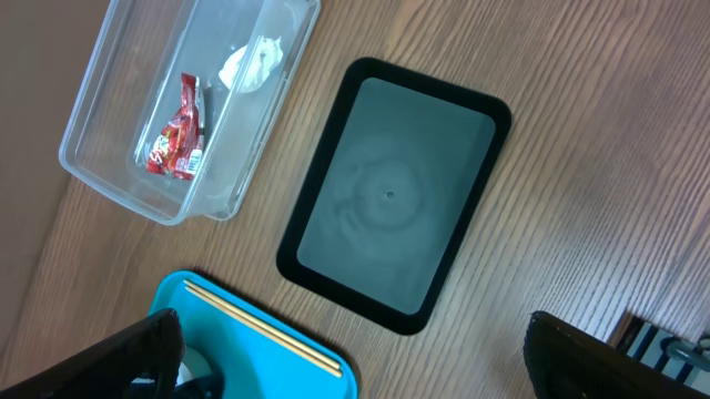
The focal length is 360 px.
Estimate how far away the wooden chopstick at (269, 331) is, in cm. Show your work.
Physical span ≈ 23.8 cm
Endpoints: (186, 286), (341, 371)
Span in pixels = sqrt((341 - 186)^2 + (371 - 286)^2) = 177 px
Distance from the camera = focal length * physical span / span in pixels = 360 * 23.8 / 177 = 48.4 cm
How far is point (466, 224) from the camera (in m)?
0.410
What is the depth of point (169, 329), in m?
0.089
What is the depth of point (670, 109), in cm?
36.4
